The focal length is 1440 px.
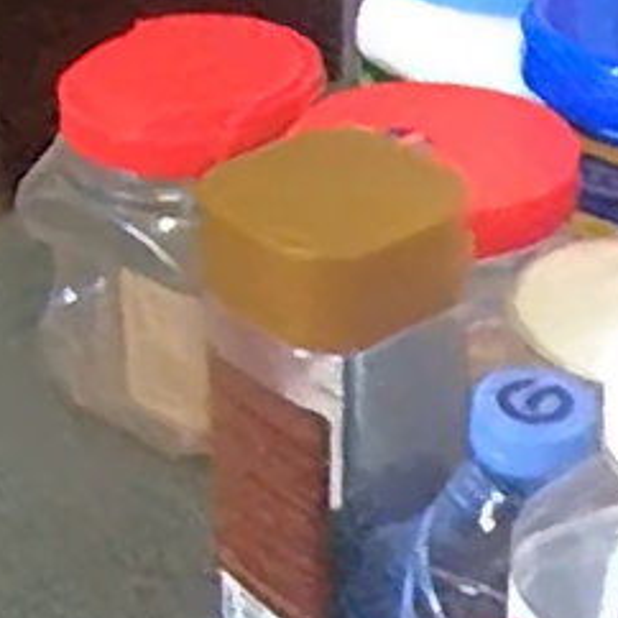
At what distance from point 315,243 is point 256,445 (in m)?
0.071

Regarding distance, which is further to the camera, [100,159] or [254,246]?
[100,159]

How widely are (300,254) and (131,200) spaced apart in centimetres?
20.4

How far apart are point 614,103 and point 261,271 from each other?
0.205 meters

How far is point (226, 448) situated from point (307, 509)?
31 mm

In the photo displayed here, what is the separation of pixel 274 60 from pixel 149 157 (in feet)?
0.263

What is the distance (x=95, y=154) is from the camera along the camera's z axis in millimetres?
556

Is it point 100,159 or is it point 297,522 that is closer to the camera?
point 297,522

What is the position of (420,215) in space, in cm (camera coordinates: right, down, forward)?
(2.9, -2.5, 38.6)

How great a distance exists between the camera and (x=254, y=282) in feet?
1.243

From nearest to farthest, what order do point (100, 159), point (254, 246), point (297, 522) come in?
point (254, 246) < point (297, 522) < point (100, 159)

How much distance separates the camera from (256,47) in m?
0.592

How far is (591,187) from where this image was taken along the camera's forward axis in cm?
52.9

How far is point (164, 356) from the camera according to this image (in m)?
0.588

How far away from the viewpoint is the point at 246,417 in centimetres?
41.6

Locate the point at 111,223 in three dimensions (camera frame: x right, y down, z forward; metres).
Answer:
(-0.081, -0.035, 0.585)

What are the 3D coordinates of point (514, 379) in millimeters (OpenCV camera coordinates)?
(53, 18, 387)

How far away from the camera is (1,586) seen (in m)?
0.567

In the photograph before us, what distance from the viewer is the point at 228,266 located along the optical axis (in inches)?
14.88

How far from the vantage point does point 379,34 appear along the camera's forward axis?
679 millimetres

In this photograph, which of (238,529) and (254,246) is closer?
(254,246)

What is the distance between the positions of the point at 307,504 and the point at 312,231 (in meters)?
0.088

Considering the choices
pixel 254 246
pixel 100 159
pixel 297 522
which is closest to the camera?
pixel 254 246
